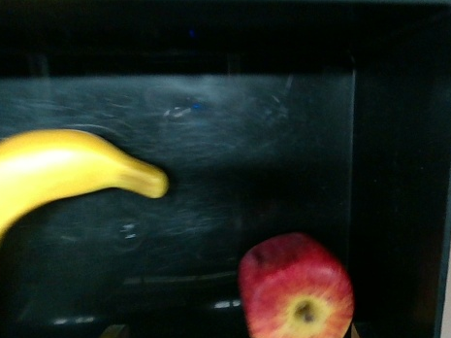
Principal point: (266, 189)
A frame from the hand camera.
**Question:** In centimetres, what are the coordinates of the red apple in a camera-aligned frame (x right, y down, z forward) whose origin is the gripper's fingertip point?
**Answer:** (2.7, -0.5, 3.8)

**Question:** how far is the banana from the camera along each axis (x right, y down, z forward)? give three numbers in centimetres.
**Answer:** (-12.0, -1.1, 19.2)

